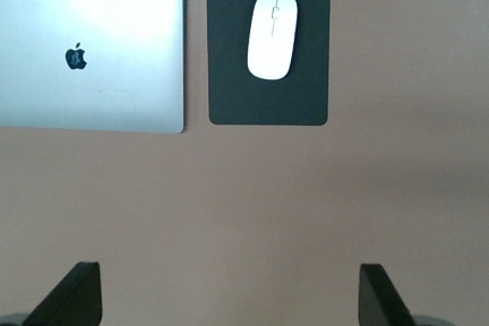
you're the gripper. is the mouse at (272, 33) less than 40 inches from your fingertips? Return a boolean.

True

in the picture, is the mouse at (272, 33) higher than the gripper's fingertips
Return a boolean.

True

